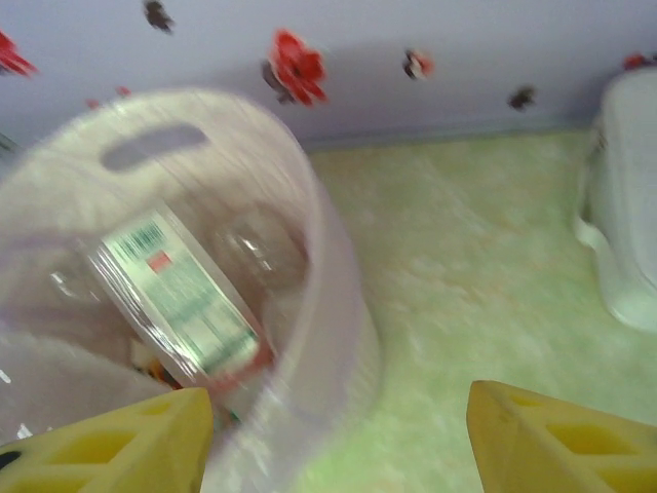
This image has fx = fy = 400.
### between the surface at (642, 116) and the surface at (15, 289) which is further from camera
surface at (642, 116)

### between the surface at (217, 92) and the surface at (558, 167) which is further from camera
surface at (558, 167)

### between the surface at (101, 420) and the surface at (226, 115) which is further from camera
surface at (226, 115)

